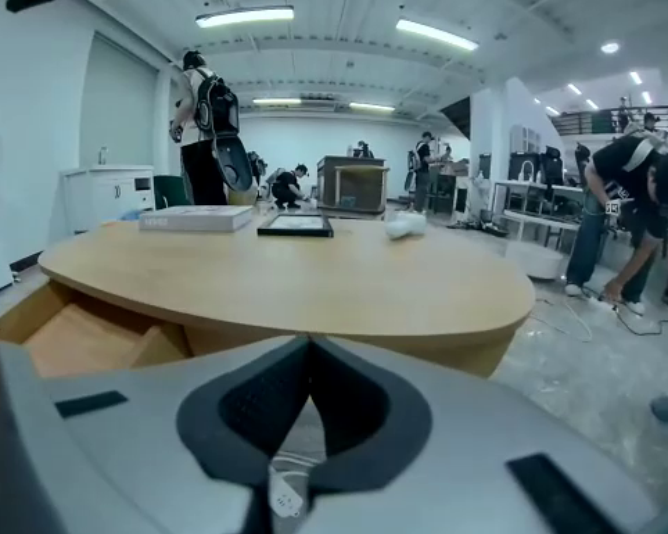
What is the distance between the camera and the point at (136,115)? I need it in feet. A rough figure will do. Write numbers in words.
six feet

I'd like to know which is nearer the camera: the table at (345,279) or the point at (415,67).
the table at (345,279)

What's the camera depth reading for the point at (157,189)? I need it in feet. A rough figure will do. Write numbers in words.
seven feet

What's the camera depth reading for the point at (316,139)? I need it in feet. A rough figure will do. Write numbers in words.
fifteen feet

